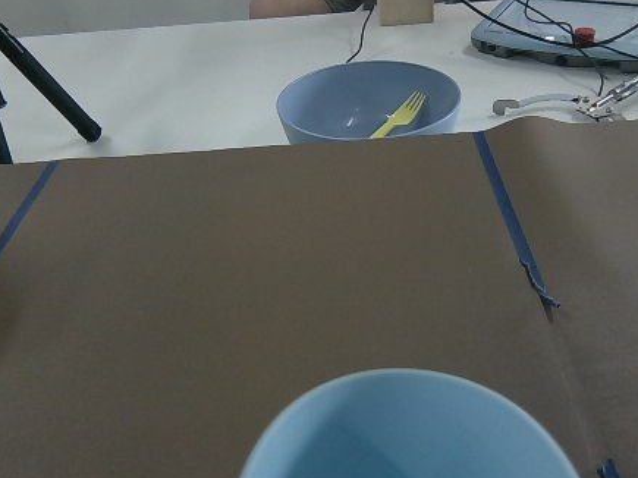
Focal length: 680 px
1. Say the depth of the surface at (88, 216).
57.1 cm.
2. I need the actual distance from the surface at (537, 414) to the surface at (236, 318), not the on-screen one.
19.8 cm.
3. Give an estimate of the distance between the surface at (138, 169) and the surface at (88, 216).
7.6 cm.
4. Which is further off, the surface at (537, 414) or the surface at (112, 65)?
The surface at (112, 65).
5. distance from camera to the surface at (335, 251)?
50.5 cm.
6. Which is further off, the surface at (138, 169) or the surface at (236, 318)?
The surface at (138, 169).
